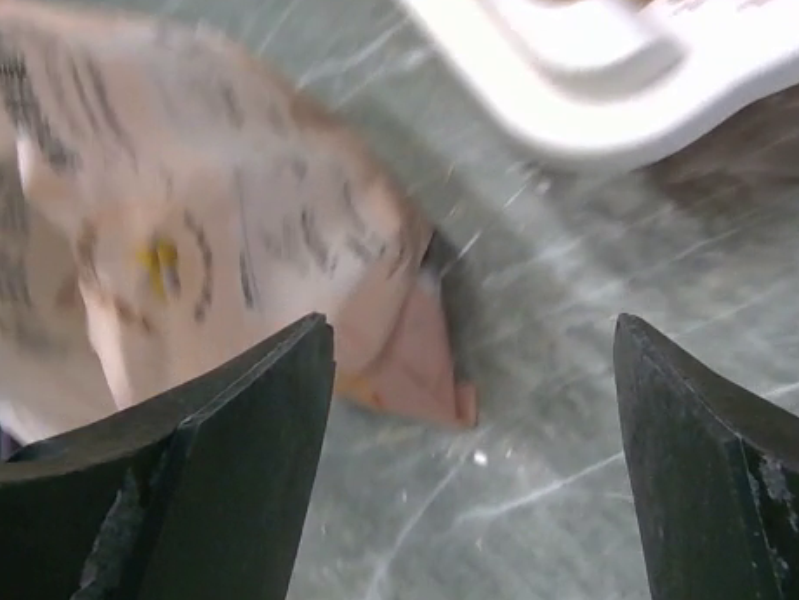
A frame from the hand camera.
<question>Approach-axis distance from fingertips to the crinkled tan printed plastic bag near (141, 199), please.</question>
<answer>Something like 80 mm.</answer>
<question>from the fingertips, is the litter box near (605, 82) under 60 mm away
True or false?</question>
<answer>False.</answer>
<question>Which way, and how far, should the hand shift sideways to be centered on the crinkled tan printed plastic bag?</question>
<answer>Just about 117 mm left.</answer>
